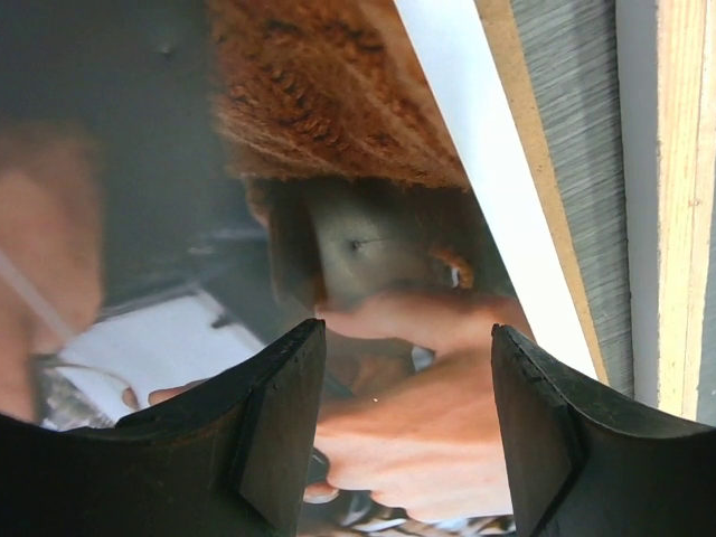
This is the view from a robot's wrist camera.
Could you estimate how far the tan strip at (x=525, y=116) is from the fingertips of the gripper? 7 cm
